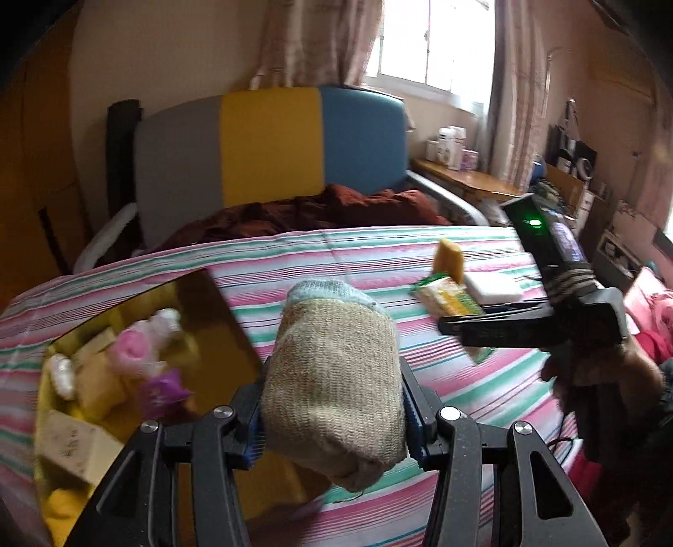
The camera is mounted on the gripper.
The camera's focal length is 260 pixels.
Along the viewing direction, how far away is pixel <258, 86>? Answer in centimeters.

Pixel <258, 86> lies at roughly 82.0cm from the camera.

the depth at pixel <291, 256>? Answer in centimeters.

The camera sees pixel <291, 256> at a depth of 41.6cm.

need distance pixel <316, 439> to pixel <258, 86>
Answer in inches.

The distance separating pixel <316, 439> and pixel <258, 86> is roughly 49.5in.

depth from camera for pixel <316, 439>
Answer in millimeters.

In camera coordinates, pixel <316, 439> has a depth of 67mm.

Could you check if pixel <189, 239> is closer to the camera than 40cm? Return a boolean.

false

